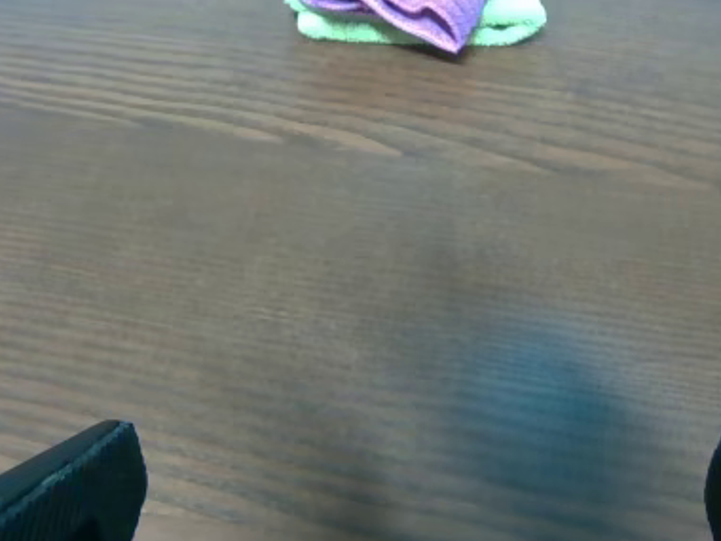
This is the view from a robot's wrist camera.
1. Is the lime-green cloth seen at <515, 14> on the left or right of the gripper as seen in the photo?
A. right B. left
A
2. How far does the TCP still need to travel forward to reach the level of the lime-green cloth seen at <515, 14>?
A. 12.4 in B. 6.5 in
A
